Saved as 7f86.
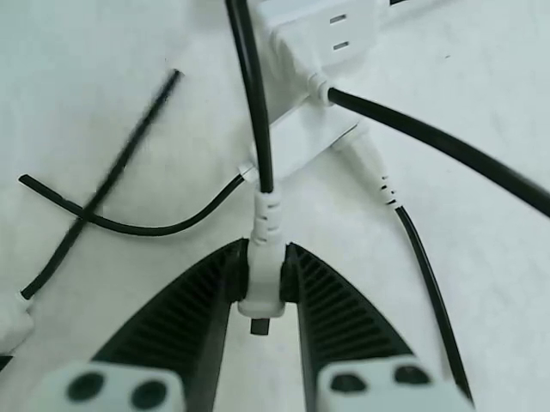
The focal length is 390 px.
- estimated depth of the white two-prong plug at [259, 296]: 13.0 centimetres
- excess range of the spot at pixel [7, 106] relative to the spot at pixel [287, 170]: 4.6 centimetres
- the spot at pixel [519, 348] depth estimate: 15.5 centimetres
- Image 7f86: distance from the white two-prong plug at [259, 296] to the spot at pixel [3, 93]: 18.2 centimetres
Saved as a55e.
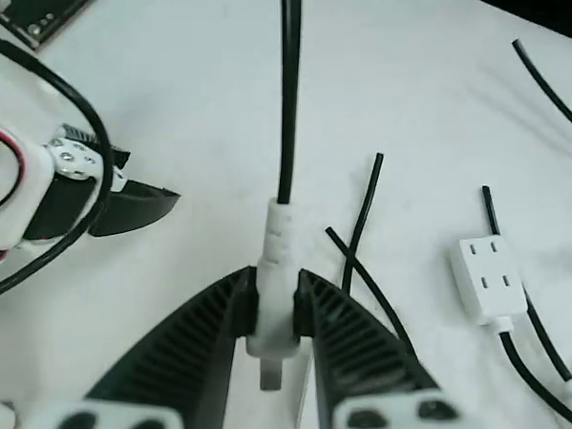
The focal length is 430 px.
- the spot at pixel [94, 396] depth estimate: 7.9 centimetres
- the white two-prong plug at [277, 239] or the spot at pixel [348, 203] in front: the white two-prong plug at [277, 239]
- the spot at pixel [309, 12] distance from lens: 41.9 centimetres
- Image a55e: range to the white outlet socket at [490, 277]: 24.4 centimetres
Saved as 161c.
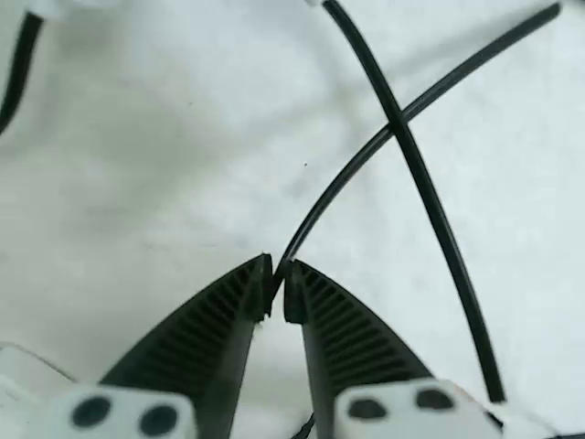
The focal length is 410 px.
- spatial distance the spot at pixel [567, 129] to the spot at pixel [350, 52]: 8.2 centimetres
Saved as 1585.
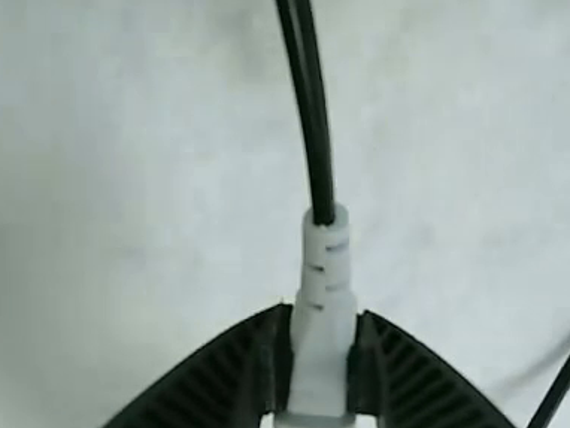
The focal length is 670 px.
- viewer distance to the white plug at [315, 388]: 12.7 centimetres
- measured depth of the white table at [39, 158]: 19.3 centimetres
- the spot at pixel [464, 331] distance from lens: 19.8 centimetres
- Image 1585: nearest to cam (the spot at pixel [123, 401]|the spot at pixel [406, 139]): the spot at pixel [406, 139]
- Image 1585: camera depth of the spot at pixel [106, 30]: 17.9 centimetres
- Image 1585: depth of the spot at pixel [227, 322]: 20.5 centimetres
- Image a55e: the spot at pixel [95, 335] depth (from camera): 25.0 centimetres
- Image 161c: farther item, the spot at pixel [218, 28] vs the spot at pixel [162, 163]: the spot at pixel [162, 163]
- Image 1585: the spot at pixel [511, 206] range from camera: 18.4 centimetres
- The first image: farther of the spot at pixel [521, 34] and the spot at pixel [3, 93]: the spot at pixel [3, 93]
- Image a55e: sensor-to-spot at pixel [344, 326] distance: 10.2 centimetres
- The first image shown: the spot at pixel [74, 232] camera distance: 18.5 centimetres
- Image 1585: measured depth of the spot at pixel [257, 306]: 20.2 centimetres
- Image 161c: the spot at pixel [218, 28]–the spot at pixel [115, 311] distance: 13.4 centimetres
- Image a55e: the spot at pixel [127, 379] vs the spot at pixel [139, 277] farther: the spot at pixel [139, 277]
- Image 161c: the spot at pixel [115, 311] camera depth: 19.0 centimetres
